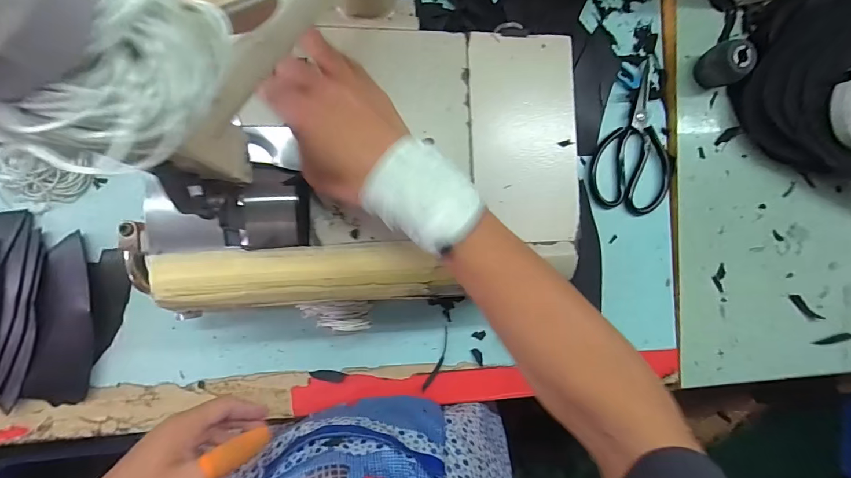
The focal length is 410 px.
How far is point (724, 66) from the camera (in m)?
0.46
